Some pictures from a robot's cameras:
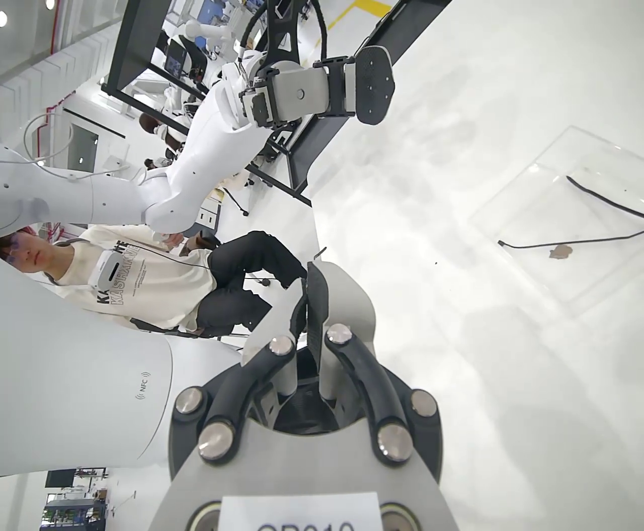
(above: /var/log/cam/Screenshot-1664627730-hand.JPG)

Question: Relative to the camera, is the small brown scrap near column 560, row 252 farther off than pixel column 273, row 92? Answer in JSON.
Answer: {"answer": false}

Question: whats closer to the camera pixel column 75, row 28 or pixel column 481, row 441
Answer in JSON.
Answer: {"answer": "pixel column 481, row 441"}

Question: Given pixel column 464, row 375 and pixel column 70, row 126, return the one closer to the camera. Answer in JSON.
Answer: {"answer": "pixel column 464, row 375"}

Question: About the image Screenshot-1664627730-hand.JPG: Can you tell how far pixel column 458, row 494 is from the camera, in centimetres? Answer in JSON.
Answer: {"answer_cm": 17.5}

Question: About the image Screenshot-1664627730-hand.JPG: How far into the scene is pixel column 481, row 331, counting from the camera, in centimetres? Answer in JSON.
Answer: {"answer_cm": 19.8}

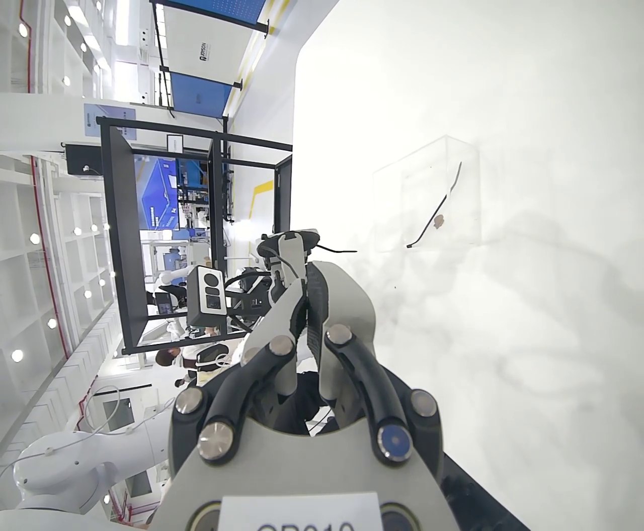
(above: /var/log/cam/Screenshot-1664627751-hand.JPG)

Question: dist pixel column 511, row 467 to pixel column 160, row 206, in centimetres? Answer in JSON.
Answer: {"answer_cm": 408.0}

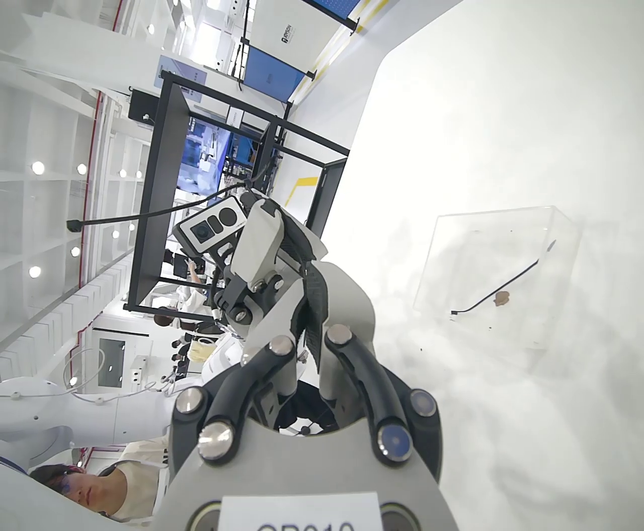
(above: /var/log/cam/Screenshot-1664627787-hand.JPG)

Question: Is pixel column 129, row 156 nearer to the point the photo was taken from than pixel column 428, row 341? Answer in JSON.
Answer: {"answer": false}

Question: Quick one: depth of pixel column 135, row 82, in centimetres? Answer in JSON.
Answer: {"answer_cm": 224.8}

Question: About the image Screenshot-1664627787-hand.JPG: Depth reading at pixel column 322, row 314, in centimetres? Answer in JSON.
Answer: {"answer_cm": 9.6}

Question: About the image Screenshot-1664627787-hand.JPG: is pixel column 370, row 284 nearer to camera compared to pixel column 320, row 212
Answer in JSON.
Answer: {"answer": true}

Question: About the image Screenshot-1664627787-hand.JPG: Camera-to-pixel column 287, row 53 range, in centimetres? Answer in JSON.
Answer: {"answer_cm": 262.9}

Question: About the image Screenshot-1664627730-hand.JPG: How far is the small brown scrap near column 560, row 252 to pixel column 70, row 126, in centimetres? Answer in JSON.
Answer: {"answer_cm": 479.1}

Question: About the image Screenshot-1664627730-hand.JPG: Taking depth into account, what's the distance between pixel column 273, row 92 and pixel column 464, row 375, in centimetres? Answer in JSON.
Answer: {"answer_cm": 31.0}

